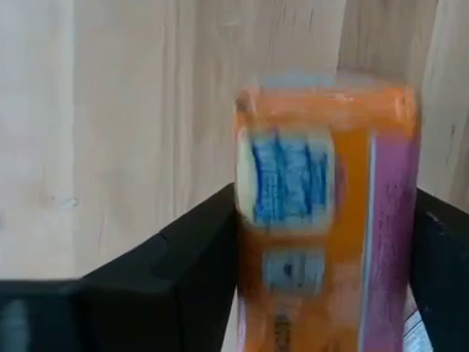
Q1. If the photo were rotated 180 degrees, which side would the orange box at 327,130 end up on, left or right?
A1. Left.

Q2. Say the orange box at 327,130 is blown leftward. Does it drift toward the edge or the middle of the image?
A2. The middle.

